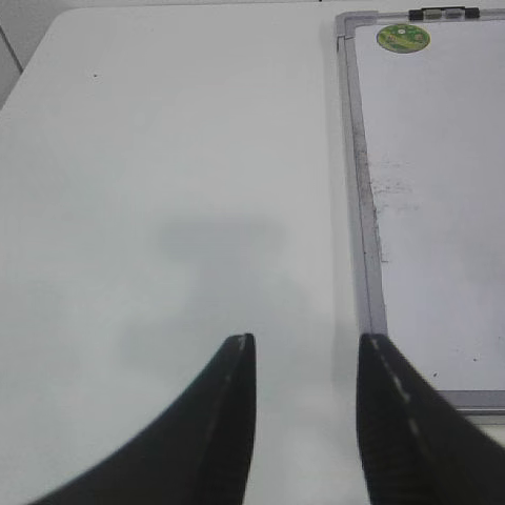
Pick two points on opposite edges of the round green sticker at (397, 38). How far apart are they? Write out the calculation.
Actual size ≈ 5.6 cm
Edge pixels: (377, 38), (429, 38)
Size in pixels = 429 − 377 = 52 px
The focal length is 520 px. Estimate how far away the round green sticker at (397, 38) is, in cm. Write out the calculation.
Distance from the camera = focal length × actual size / size in pixels = 520 × 5.6 / 52 = 56.0 cm
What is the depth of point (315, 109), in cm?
49.4
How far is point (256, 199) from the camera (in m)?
0.43
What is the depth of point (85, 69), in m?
0.55
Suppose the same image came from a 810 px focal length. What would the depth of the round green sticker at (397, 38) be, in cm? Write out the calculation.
Distance from the camera = focal length × actual size / size in pixels = 810 × 5.6 / 52 = 87.2 cm
